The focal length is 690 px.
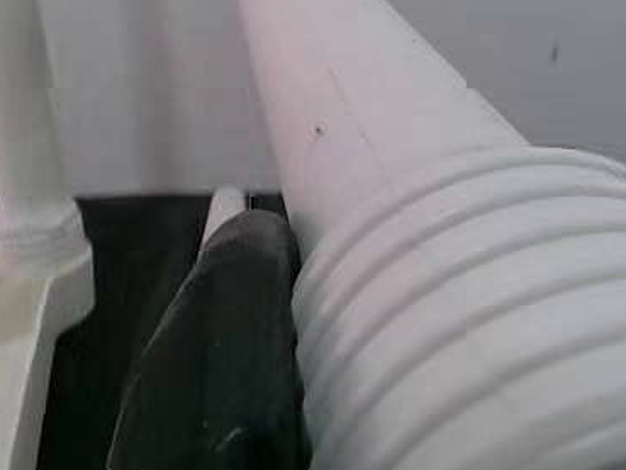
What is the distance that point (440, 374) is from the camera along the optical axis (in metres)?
0.069

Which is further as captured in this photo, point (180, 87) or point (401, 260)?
point (180, 87)

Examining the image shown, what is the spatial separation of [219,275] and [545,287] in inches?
1.25

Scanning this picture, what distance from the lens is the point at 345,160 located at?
0.271 feet

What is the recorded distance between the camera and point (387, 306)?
0.068 metres

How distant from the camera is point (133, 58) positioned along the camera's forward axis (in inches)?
18.90

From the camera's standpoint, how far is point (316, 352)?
6.9 centimetres

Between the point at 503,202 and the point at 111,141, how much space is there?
47.5cm

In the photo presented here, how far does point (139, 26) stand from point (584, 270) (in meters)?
0.452

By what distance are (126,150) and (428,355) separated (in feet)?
1.535

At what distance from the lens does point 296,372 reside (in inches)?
2.72

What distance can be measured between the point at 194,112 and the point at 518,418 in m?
0.457

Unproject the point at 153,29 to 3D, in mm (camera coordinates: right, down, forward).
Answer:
(-113, -146, 472)

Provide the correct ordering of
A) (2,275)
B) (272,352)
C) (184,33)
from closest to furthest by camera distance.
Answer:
1. (272,352)
2. (2,275)
3. (184,33)

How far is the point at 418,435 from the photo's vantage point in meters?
0.068

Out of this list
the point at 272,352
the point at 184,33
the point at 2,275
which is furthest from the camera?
the point at 184,33

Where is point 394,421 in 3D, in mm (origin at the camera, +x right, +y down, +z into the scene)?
(8, 18, 70)

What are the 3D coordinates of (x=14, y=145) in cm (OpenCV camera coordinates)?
(-15.1, -4.5, 33.3)

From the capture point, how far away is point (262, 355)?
6.5 cm

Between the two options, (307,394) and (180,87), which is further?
(180,87)

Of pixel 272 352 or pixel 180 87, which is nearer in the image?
pixel 272 352

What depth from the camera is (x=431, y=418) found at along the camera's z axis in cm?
6.8
